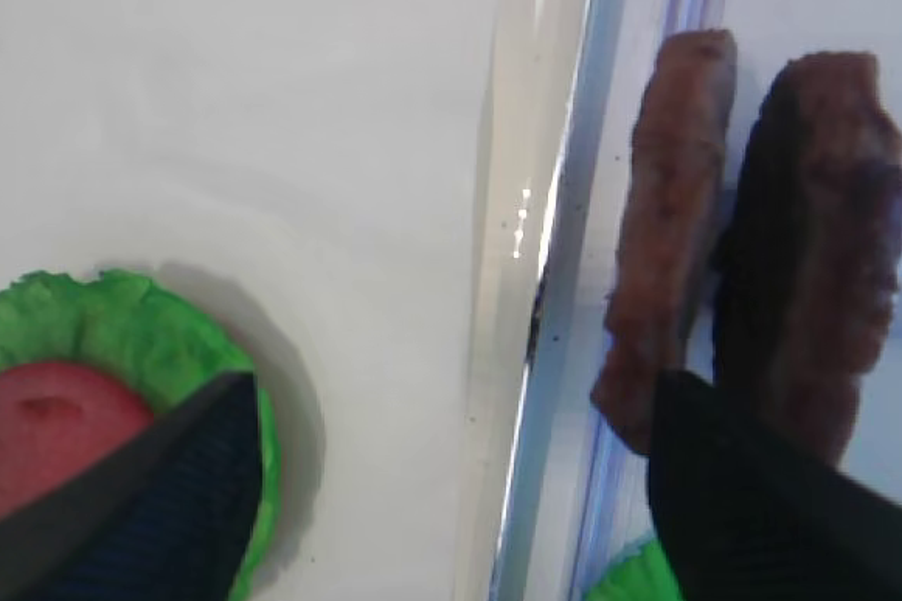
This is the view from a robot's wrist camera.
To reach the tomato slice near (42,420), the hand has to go left.
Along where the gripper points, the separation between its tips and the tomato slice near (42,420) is 4 inches.
